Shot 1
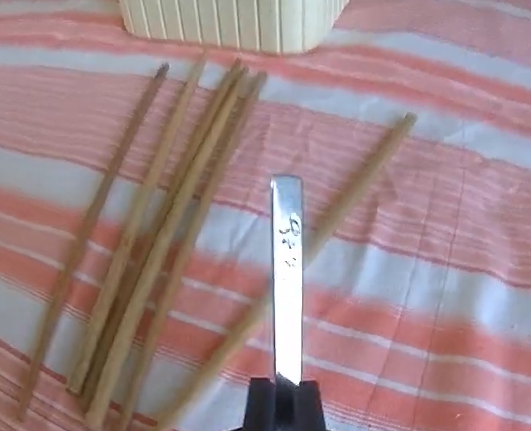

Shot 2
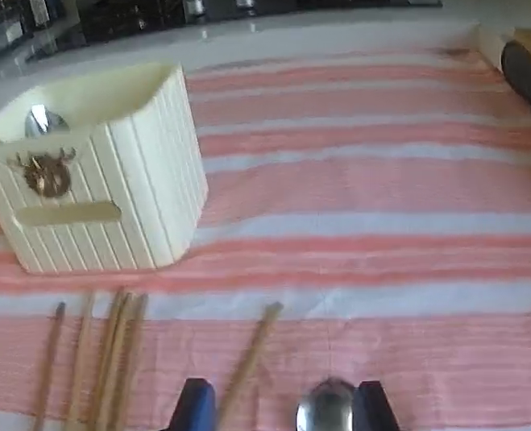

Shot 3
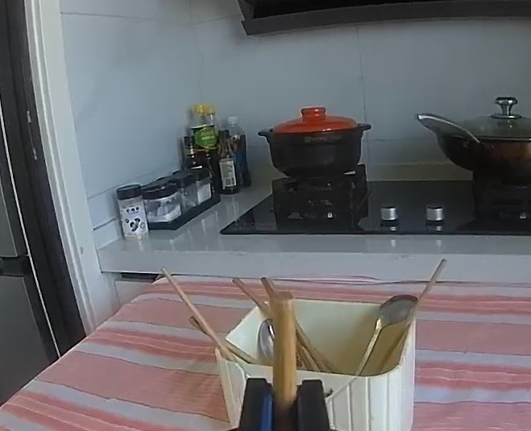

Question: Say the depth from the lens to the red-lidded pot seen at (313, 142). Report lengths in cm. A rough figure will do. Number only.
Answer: 104

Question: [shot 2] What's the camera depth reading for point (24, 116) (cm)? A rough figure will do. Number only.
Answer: 41

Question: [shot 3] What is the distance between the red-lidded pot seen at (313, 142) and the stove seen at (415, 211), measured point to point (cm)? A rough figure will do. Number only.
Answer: 26

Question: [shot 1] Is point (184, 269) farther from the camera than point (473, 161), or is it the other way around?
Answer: point (473, 161)

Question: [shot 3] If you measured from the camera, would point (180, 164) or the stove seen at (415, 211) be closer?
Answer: stove seen at (415, 211)

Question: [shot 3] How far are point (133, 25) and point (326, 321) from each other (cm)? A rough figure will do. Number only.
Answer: 95

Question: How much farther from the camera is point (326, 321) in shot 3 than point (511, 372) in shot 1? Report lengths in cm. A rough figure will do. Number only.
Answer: 32

